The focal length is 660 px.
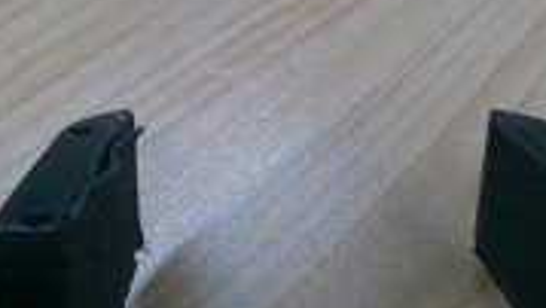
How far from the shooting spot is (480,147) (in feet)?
0.401

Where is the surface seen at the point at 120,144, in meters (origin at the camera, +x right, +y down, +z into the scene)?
(-0.020, -0.001, 0.088)

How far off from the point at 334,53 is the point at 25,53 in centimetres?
6.5

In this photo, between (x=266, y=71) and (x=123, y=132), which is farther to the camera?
(x=266, y=71)

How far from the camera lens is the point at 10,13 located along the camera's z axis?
14.4 centimetres

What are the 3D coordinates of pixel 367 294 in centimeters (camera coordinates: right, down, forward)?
(1.5, 2.3, 11.0)

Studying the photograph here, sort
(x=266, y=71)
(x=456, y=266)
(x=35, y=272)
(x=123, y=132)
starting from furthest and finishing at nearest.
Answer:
(x=266, y=71) > (x=456, y=266) > (x=123, y=132) > (x=35, y=272)

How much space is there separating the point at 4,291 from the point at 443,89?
0.090 metres

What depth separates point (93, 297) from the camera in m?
0.074

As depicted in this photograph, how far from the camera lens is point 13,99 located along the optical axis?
0.133 meters

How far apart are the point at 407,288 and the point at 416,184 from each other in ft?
0.063

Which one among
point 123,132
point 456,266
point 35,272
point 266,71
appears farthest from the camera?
point 266,71

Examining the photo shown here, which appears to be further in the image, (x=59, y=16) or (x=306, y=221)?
(x=59, y=16)

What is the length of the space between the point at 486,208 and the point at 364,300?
0.024 metres

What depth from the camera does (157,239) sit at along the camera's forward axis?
0.116 metres

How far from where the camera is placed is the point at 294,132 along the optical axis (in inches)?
4.95

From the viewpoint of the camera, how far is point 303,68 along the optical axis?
133 mm

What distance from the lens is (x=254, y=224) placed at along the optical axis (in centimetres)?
11.7

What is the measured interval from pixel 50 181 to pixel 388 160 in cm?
6.6

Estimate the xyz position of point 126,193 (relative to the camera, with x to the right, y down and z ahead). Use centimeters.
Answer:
(-2.0, 0.5, 8.9)

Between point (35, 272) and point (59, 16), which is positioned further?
point (59, 16)

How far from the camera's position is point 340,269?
0.112m

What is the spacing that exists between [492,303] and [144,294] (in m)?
0.057
